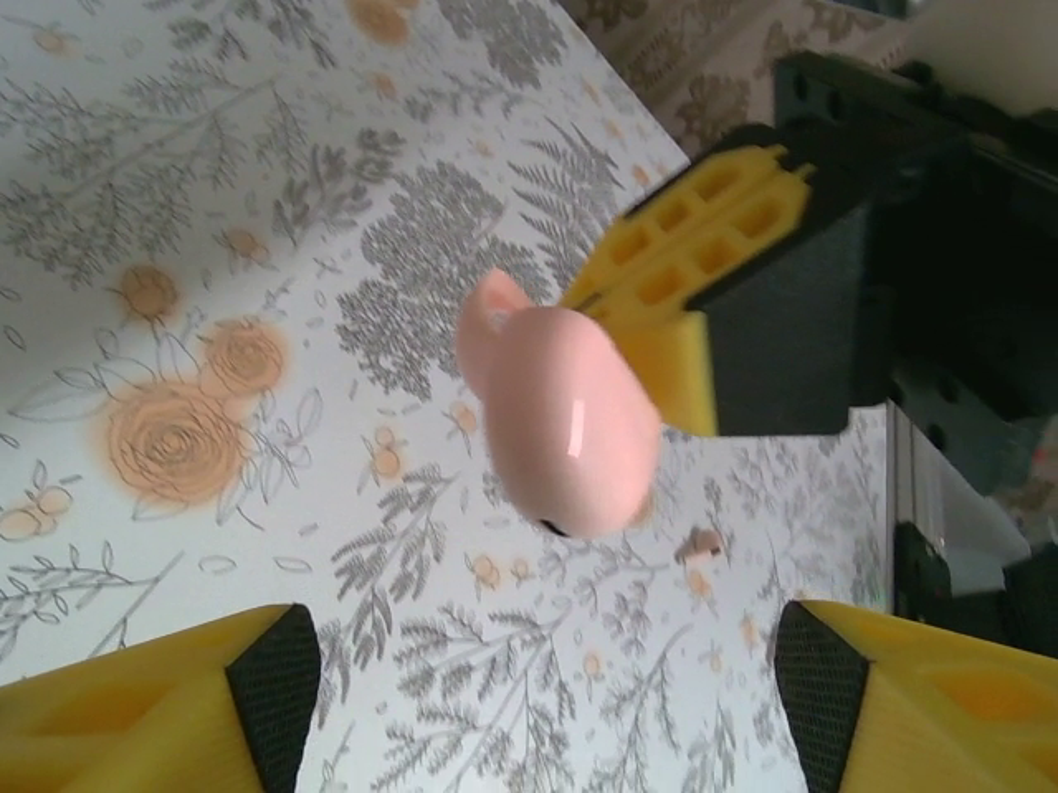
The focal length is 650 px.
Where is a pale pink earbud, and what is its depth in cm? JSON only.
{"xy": [571, 420], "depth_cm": 10.7}
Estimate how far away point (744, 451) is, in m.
0.44
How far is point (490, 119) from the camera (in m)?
0.40
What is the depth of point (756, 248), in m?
0.12
